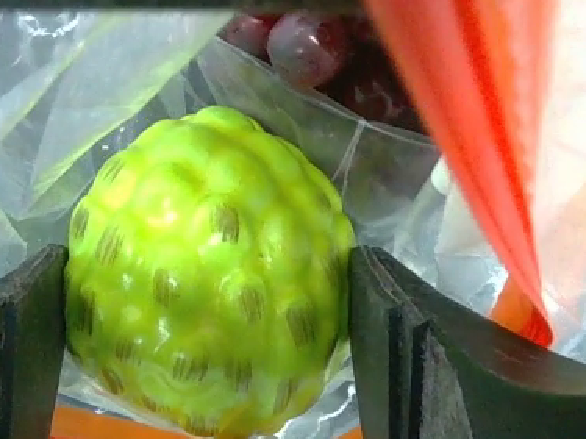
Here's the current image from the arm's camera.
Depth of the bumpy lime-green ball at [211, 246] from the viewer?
I'd estimate 4.7 inches.
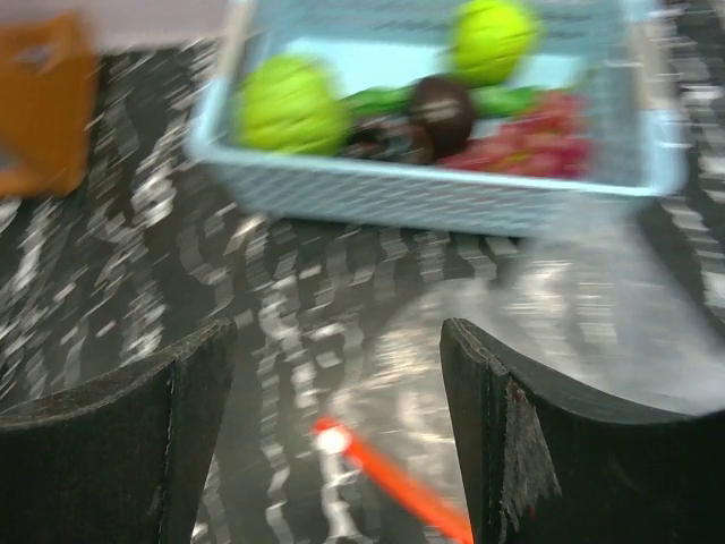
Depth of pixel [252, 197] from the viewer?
I'd estimate 13.1 inches.
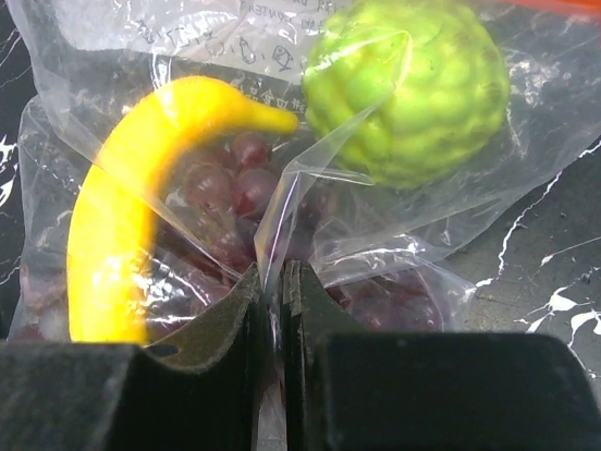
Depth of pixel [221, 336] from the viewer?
I'd estimate 3.2 inches.
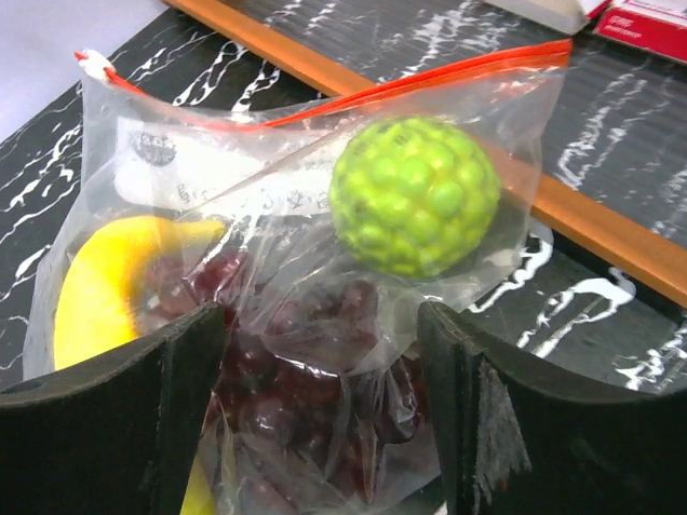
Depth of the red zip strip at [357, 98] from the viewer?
I'd estimate 9.3 inches.
